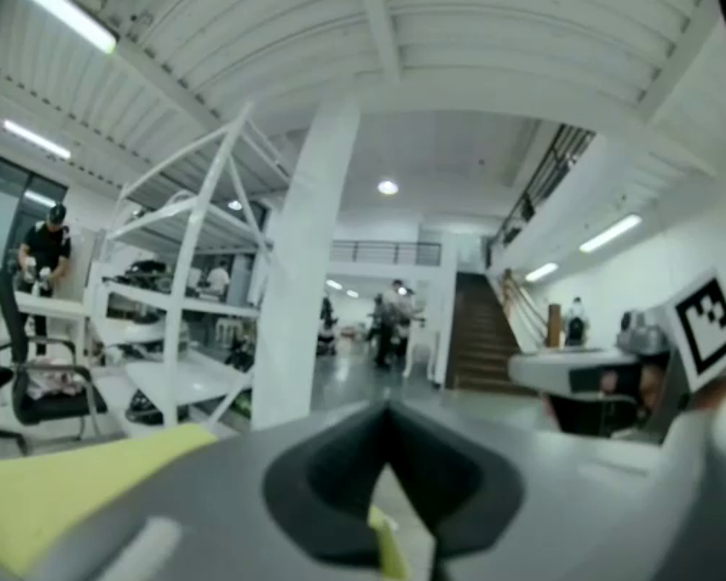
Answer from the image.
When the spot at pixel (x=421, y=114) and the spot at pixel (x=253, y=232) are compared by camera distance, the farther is the spot at pixel (x=421, y=114).
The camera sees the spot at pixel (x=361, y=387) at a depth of 8 feet.
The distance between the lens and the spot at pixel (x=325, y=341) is 14 feet.
